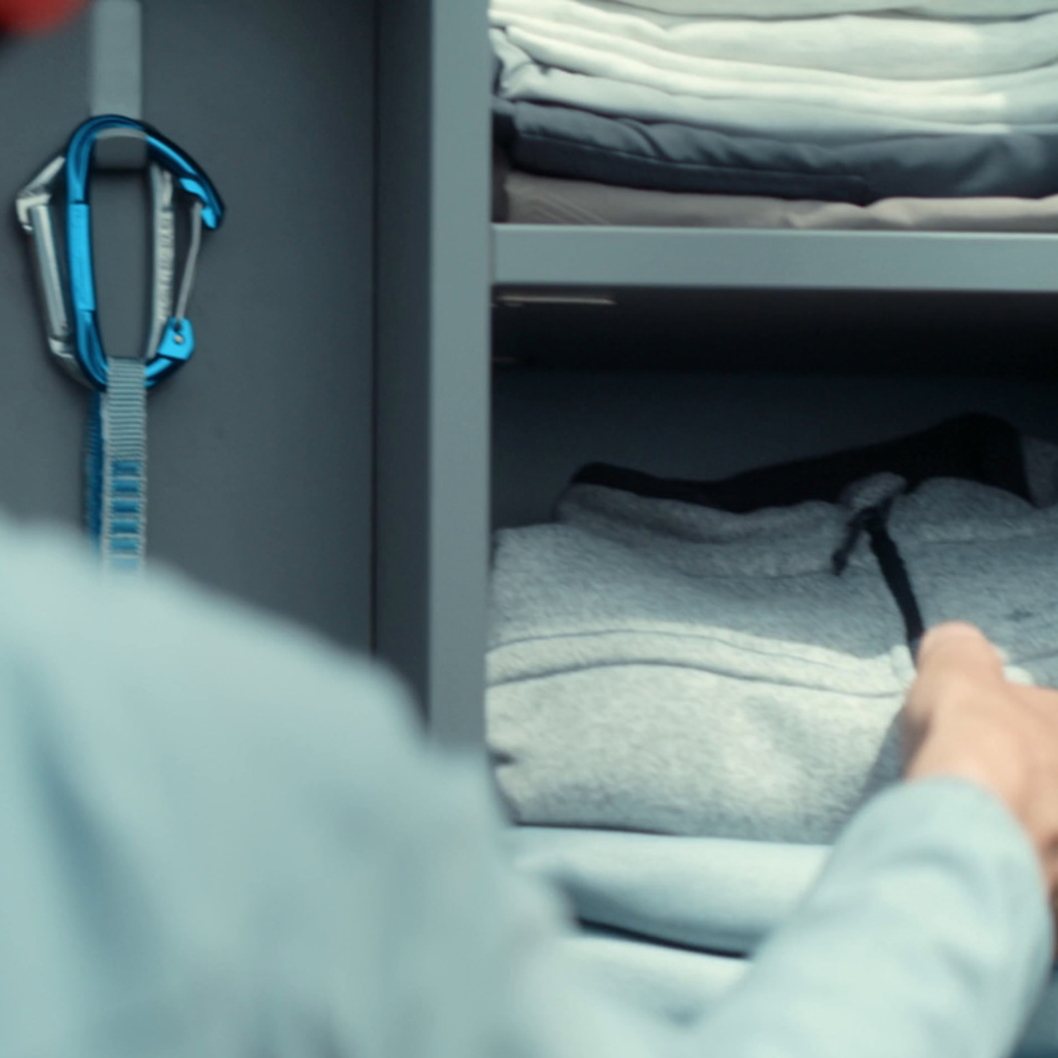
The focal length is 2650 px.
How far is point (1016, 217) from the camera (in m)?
1.00
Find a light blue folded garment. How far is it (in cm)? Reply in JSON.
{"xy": [785, 872], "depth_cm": 97.9}
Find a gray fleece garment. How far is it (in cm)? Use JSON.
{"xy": [825, 652], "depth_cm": 102.4}
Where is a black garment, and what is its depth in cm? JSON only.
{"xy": [892, 155], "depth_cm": 99.8}
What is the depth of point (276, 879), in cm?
57.4
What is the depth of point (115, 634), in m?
0.57
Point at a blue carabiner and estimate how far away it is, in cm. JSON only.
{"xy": [84, 245], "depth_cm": 114.3}
